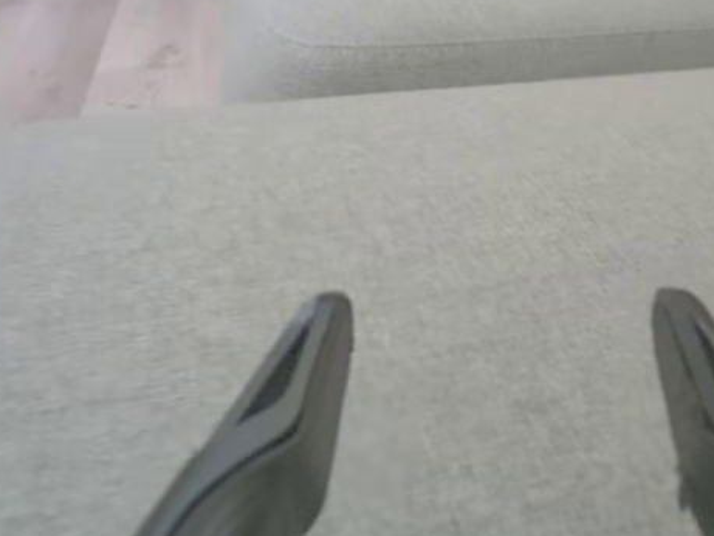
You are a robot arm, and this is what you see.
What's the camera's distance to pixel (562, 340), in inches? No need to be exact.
7 in
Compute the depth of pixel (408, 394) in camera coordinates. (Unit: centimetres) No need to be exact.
17 cm
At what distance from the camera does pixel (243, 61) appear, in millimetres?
601 mm
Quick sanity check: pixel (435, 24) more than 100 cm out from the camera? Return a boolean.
False
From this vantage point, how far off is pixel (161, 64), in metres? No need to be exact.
1.44 m
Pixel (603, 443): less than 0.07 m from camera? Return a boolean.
False
